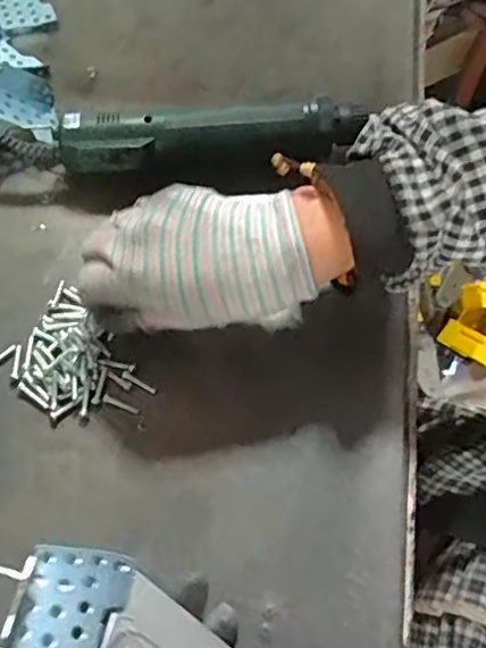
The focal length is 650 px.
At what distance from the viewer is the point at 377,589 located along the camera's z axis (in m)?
0.340

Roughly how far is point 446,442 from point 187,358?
0.790ft

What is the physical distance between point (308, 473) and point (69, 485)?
132 millimetres

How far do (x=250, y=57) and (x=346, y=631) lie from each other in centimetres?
41.2

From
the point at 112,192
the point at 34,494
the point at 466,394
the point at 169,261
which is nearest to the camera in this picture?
the point at 169,261

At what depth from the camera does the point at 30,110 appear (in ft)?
1.520

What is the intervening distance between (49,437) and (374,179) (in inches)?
9.06

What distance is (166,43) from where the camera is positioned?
52.9 cm

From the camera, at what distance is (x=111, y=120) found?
0.428m

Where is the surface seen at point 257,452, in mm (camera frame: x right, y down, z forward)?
(8, 71, 367)

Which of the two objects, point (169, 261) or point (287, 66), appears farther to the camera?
point (287, 66)

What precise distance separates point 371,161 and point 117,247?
14.1 centimetres

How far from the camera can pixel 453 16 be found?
4.050ft

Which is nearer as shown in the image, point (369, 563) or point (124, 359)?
point (369, 563)

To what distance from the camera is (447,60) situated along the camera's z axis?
1.362 m

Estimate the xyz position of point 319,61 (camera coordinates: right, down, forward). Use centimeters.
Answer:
(6.1, -20.9, 51.1)

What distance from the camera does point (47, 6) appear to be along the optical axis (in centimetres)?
53.6

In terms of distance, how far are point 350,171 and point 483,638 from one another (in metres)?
0.268

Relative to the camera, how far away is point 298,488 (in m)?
0.358

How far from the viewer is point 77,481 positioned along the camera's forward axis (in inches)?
14.27

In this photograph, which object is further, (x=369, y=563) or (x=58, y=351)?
(x=58, y=351)

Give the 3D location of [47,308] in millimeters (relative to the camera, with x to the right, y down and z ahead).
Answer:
(-123, -10, 404)

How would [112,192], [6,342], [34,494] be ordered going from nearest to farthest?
[34,494], [6,342], [112,192]
